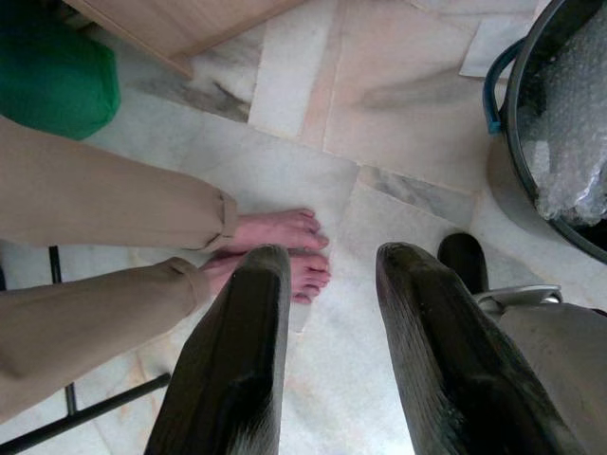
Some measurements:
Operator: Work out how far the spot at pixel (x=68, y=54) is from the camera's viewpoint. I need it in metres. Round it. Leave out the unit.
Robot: 0.78
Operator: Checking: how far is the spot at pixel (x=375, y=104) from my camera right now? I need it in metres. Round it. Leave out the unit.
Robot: 0.67
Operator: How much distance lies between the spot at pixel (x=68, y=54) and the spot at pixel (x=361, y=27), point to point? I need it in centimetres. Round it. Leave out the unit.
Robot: 58
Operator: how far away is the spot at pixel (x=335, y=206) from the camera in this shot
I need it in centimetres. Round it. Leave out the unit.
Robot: 68
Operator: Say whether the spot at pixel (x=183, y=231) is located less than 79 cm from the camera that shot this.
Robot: yes
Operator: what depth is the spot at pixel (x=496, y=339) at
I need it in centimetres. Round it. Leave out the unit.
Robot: 6
